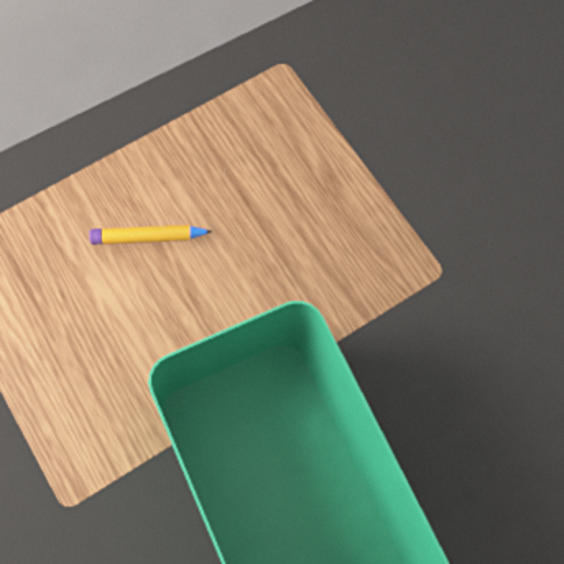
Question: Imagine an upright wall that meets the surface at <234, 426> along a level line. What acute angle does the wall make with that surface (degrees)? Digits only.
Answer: 90

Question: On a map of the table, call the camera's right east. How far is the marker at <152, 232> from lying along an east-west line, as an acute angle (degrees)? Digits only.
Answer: 4

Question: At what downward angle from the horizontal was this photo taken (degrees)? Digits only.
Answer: 71

